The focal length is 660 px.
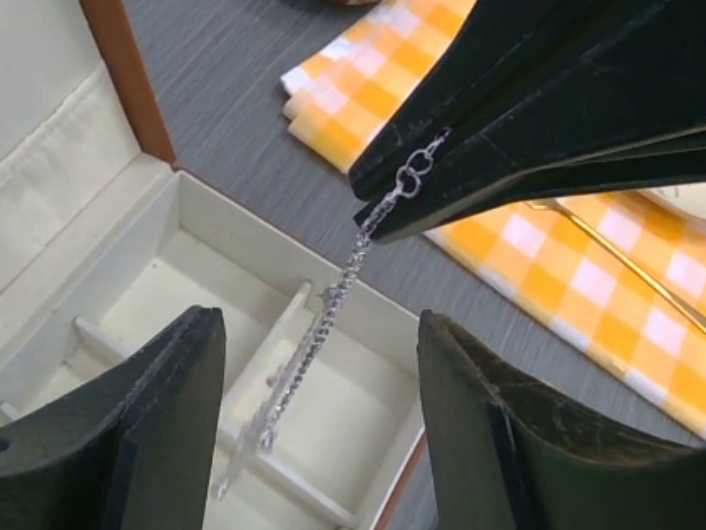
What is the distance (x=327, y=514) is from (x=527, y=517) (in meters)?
0.247

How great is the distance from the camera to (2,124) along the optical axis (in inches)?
9.58

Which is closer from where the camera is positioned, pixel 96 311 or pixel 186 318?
pixel 186 318

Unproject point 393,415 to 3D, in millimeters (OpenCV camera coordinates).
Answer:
(21, 79, 350)

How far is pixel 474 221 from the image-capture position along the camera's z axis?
0.415 metres

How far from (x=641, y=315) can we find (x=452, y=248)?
0.416 ft

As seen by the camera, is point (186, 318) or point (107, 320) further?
point (107, 320)

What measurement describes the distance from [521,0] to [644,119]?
23mm

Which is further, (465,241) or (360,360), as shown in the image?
(465,241)

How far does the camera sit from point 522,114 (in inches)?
3.50

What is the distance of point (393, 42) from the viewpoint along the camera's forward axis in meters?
0.469

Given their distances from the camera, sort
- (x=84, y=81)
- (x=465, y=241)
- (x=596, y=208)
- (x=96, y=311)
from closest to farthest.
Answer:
1. (x=84, y=81)
2. (x=96, y=311)
3. (x=465, y=241)
4. (x=596, y=208)

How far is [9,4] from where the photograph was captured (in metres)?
0.224

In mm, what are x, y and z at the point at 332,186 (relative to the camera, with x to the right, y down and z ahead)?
(-13, -49, 409)

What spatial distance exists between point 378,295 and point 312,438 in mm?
83

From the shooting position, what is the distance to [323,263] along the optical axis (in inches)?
12.54

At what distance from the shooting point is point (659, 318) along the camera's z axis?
415 millimetres

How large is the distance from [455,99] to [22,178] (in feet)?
0.726

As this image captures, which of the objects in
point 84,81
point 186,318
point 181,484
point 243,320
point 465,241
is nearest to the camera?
point 181,484

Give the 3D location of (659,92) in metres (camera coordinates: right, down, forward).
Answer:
(0.035, -0.020, 0.074)

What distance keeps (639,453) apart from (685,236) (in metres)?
0.430

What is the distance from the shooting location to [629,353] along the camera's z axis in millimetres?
398

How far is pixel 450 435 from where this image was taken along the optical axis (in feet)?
0.371
